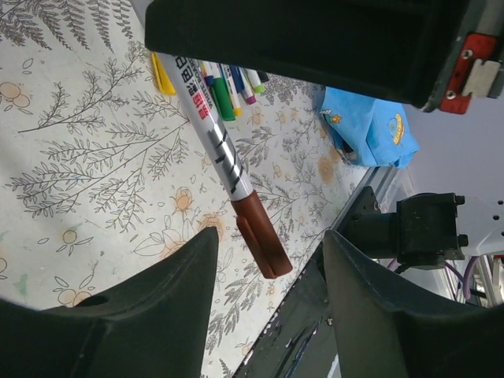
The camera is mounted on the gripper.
I'd like to know the width of the brown cap.
Answer:
1.2 centimetres
How far away does the brown cap sit from the point where this was shot?
Answer:
13.1 centimetres
